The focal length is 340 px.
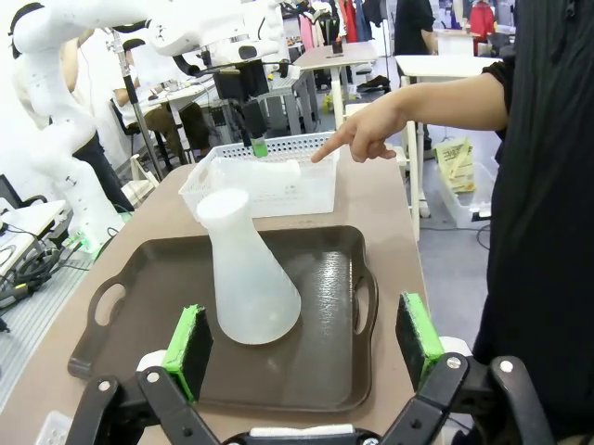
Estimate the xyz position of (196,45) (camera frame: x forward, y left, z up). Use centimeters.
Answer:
(49.4, 17.2, 31.1)

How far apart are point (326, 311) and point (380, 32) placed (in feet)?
16.09

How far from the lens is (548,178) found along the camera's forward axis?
23.6cm

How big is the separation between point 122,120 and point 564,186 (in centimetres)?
358.1

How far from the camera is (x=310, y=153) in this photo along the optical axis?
2.356 ft

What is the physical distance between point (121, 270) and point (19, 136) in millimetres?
2544

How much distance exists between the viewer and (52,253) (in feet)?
2.89

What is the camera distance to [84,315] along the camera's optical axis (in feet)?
1.54

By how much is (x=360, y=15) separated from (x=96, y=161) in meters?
4.13

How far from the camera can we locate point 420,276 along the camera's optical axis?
42.3 cm

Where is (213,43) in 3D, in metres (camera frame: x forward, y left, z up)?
(0.482, 0.138, 0.306)

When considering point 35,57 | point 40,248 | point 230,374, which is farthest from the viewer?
point 40,248

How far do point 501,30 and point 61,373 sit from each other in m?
5.88

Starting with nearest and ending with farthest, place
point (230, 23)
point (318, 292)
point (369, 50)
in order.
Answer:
point (318, 292)
point (230, 23)
point (369, 50)

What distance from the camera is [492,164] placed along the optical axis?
220.8 cm

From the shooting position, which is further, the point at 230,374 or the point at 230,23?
the point at 230,23

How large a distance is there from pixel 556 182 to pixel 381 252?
10.96 inches

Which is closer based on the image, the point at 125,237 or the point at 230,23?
the point at 230,23

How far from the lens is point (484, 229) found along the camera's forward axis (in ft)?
5.80

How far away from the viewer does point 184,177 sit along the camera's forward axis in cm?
83.7

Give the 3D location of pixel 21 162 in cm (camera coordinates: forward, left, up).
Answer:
(199.4, 219.6, 53.2)

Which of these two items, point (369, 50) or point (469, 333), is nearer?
point (469, 333)

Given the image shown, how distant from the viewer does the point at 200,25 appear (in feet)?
1.51
